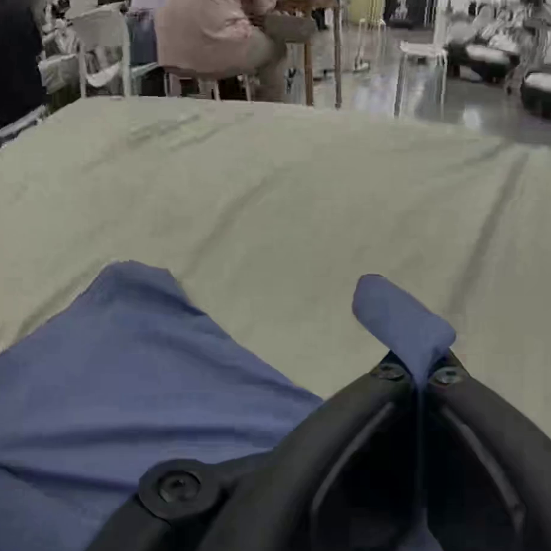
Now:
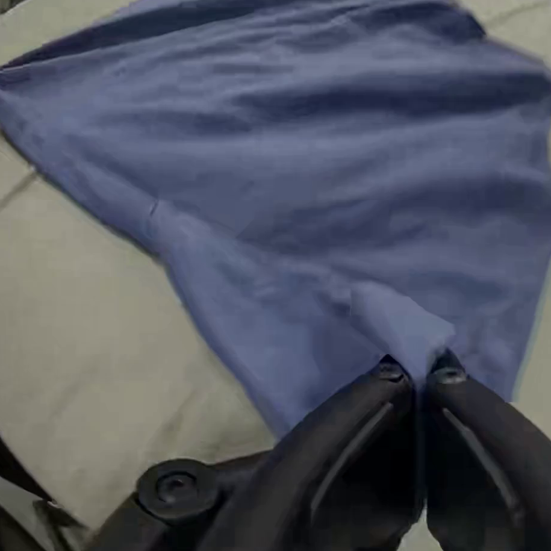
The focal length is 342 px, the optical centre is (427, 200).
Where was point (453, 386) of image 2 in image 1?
on the gripper
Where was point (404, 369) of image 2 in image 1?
on the gripper
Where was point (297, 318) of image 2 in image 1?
out of view
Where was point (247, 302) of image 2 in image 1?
out of view
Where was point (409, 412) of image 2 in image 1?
on the gripper
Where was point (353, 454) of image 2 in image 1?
on the gripper
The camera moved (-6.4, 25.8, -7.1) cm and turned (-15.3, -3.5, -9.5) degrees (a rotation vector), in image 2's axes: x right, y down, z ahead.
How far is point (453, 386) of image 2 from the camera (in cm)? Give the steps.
Same point in image 1: it moves with the camera, so can't triangulate
Depth ~ 8.2 cm
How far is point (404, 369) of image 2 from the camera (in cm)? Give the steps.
Same point in image 1: it moves with the camera, so can't triangulate
Depth ~ 9.2 cm
